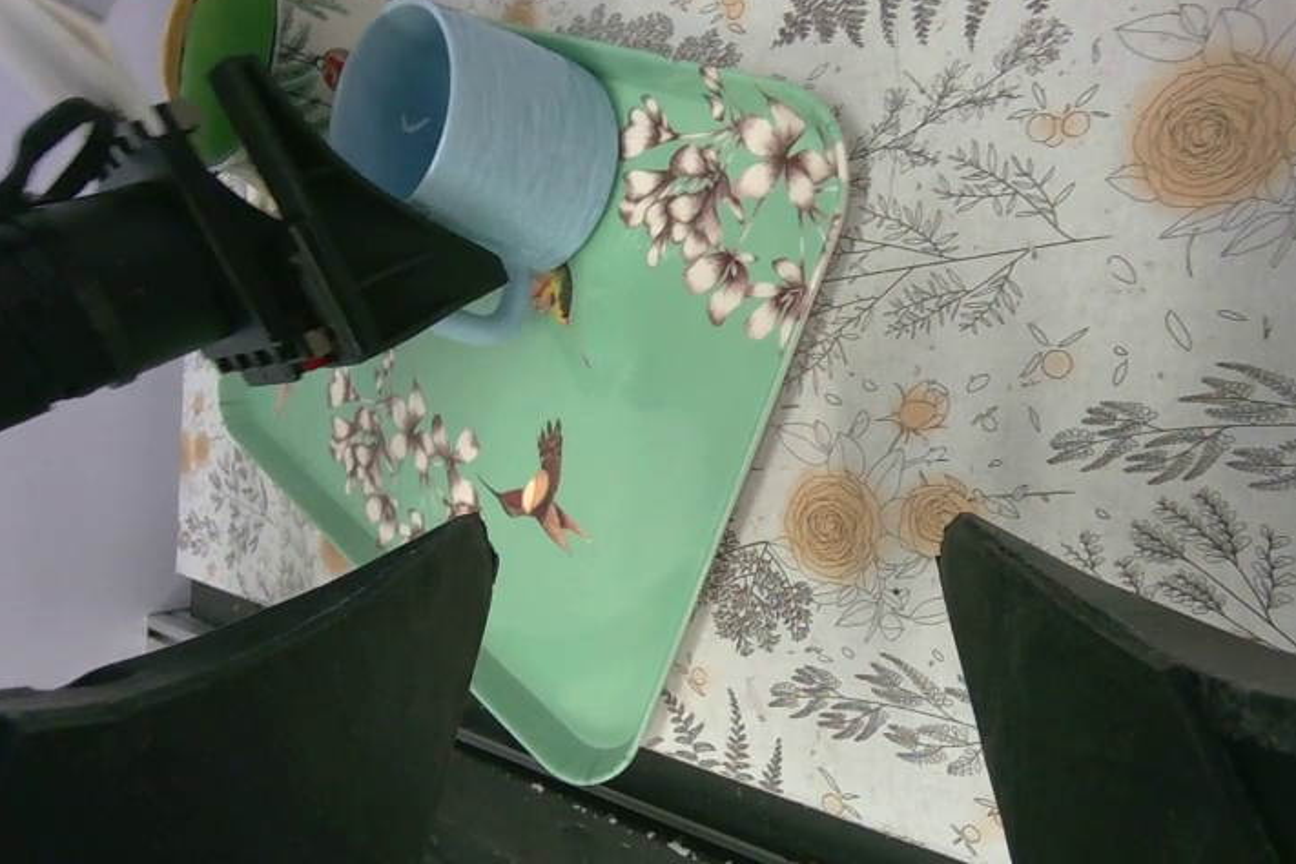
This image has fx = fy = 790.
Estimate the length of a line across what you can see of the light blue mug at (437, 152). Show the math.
Physical size ≈ 12.2 cm
Edges: (338, 86), (579, 247)
Size in the image = √((579 − 338)² + (247 − 86)²) = 290 px
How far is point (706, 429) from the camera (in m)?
0.33
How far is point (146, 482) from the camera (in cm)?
67.7
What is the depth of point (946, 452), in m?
0.27
